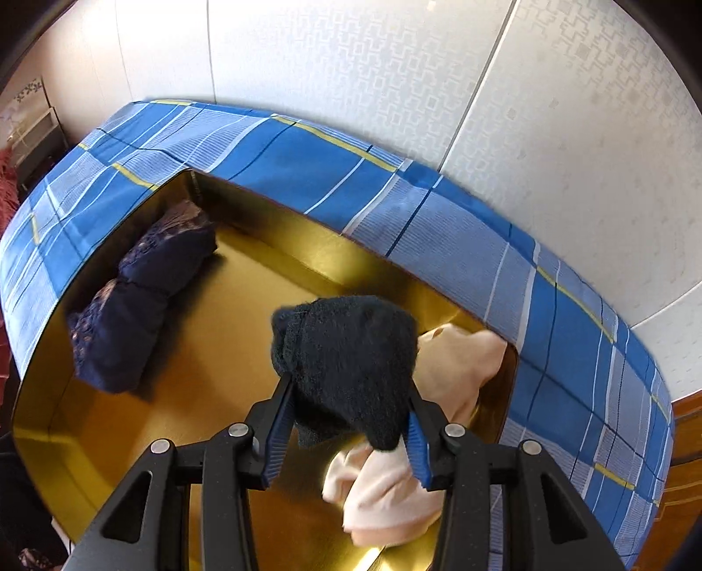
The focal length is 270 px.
Checking the black sock roll near (347,365) against the blue checked cloth near (571,352), the one with less depth is the black sock roll.
The camera sees the gold-lined box near (198,395) at a depth of 17.4 cm.
The estimated depth of the pale peach garment near (461,365) from the camera is 14.8 cm.
The camera sees the point at (310,386) at a depth of 10.2 cm.
Between the point at (362,371) and the point at (536,485), the lens is nearest to the point at (536,485).
Seen from the camera, the point at (184,106) lies further off than the point at (481,352) by about 18.6 cm.
